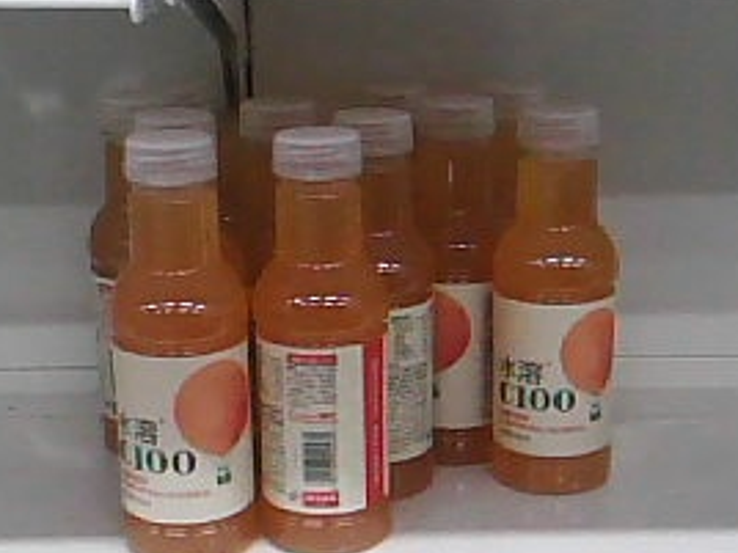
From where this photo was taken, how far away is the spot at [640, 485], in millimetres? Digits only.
717
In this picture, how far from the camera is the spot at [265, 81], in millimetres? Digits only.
827
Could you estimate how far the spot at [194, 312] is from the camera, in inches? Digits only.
24
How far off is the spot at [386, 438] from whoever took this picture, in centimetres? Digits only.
65
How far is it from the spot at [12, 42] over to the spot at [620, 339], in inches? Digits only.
16
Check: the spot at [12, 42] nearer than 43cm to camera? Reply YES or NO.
NO
